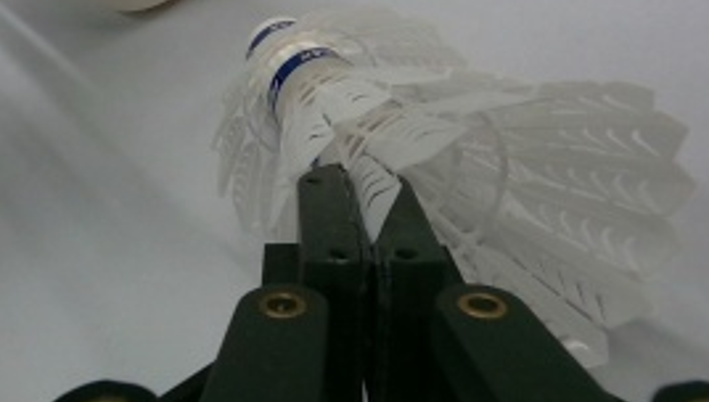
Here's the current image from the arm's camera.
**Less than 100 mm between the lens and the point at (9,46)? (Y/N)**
N

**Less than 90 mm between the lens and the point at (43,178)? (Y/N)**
N

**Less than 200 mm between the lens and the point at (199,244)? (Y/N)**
Y

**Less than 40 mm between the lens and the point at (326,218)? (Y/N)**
N

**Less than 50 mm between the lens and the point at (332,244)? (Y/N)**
N

